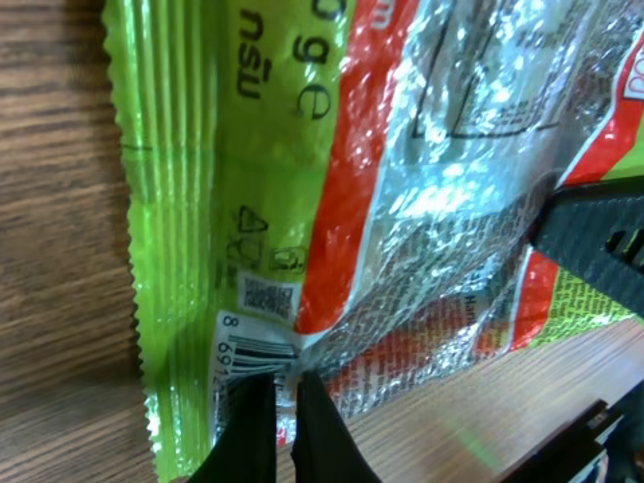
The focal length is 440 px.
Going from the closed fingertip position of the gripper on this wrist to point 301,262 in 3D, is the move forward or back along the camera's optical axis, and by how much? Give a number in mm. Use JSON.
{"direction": "back", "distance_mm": 21}

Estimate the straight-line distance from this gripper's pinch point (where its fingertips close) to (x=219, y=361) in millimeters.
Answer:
20

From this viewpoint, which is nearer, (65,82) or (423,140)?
(65,82)

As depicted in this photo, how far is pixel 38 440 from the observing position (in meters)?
0.074

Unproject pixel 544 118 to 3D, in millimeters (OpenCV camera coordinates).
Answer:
(44, -24, 89)

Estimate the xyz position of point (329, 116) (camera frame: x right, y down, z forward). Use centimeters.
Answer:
(0.1, -1.8, 6.2)

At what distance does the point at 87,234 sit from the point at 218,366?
0.036 m

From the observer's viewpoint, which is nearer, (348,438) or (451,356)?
(348,438)

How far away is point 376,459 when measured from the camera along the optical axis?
0.174 m

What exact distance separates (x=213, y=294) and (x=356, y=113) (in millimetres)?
38

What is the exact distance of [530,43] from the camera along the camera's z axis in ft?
0.247

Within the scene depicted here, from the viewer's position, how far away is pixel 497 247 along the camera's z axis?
0.107 meters

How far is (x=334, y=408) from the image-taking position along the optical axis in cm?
7.7

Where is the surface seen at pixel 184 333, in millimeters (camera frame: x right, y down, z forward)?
(-25, 17, 78)

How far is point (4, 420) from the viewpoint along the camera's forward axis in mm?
68

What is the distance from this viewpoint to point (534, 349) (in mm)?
223

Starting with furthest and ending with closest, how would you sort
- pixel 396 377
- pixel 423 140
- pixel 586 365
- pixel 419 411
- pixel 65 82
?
pixel 586 365 > pixel 419 411 > pixel 396 377 > pixel 423 140 > pixel 65 82

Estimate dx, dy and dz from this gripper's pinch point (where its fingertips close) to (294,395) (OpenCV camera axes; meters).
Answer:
(0.003, -0.001, -0.001)

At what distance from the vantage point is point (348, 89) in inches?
2.41

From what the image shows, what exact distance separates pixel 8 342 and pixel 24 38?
4.4 cm

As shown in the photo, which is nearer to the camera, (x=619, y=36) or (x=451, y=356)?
(x=619, y=36)

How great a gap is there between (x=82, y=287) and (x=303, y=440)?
42 millimetres

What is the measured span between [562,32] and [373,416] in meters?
0.124

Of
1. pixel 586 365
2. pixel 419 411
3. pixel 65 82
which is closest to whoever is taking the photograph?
pixel 65 82

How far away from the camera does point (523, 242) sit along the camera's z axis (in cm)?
11.4

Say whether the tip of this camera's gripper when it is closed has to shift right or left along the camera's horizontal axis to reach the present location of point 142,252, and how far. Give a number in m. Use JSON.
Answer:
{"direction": "left", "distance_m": 0.019}
